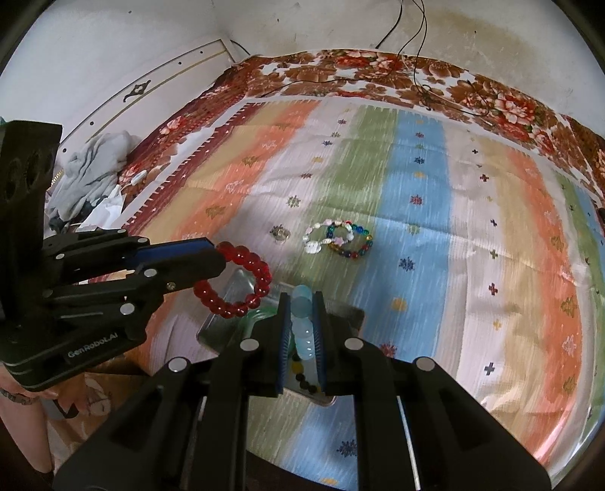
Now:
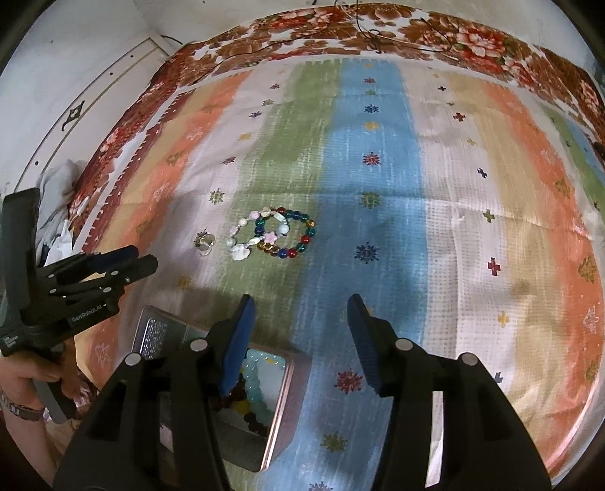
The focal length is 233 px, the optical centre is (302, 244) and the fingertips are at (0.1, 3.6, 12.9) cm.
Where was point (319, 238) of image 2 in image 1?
[374, 248]
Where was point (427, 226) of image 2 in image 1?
[450, 253]
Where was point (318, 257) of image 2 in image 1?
[373, 261]
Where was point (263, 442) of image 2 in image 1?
[311, 398]
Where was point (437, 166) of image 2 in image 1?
[462, 213]
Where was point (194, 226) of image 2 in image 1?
[270, 220]
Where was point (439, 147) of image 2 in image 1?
[465, 199]
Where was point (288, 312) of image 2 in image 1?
[347, 297]
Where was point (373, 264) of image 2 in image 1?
[410, 273]
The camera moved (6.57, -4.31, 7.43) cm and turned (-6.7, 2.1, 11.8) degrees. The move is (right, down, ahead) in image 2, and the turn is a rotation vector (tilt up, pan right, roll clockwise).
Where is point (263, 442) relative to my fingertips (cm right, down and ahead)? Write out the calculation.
In image 1: (311, 398)
Lens distortion: too large to triangulate
Depth ≈ 15.0 cm
Right of the camera ≈ -3.5 cm
Down from the camera ≈ 17.7 cm
Offset = (right, down, depth) - fingertips = (-3.5, 17.7, 15.0) - (0.1, 3.6, 12.9) = (-3.6, 14.1, 2.1) cm
Between the fingers? no
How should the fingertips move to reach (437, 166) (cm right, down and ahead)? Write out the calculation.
In image 1: (462, 213)
Lens distortion: too large to triangulate
Depth ≈ 23.0 cm
Right of the camera ≈ 16.0 cm
Down from the camera ≈ -9.2 cm
Offset = (right, down, depth) - fingertips = (16.0, -9.2, 23.0) - (0.1, 3.6, 12.9) = (15.9, -12.8, 10.1) cm
Between the fingers? no
